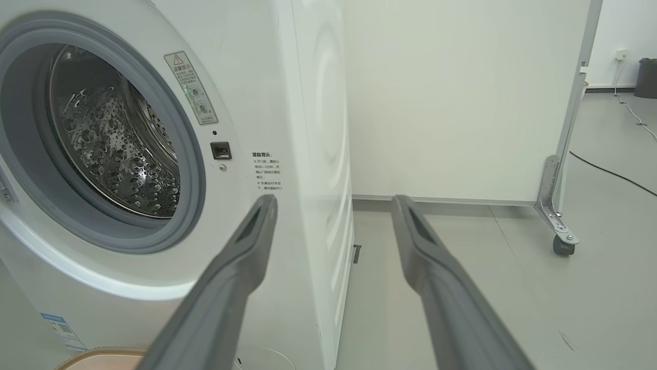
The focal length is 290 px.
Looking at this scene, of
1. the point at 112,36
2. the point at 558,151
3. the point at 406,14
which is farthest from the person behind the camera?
the point at 558,151

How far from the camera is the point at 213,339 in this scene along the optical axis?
0.059 metres

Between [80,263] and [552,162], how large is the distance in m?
1.135

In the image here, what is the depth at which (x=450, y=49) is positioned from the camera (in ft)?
2.502

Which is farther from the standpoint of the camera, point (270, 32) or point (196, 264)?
point (196, 264)

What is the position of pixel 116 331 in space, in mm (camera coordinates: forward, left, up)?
(508, 390, -268)

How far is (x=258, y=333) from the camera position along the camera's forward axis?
1.468ft

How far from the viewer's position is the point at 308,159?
352 mm

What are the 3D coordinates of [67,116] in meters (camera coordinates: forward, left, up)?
(0.479, 0.444, 0.116)

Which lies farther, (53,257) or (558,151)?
(558,151)

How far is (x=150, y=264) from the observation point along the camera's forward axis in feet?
1.444

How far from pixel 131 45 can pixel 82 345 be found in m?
0.612

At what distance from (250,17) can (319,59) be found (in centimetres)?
16.7

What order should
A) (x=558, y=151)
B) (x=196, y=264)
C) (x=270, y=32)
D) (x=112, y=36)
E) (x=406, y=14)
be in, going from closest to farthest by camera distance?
(x=270, y=32)
(x=112, y=36)
(x=196, y=264)
(x=406, y=14)
(x=558, y=151)

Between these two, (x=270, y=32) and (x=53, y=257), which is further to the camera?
(x=53, y=257)

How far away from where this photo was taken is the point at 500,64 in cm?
75.8

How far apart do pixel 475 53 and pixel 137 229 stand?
841mm

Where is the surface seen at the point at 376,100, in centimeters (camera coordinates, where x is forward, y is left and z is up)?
(84.9, -13.4, 24.3)

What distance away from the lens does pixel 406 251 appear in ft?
0.315

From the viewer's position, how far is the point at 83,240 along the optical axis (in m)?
0.441

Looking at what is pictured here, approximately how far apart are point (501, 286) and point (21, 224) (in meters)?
0.985

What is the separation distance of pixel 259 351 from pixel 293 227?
0.871 feet

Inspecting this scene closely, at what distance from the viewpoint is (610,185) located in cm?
113.4
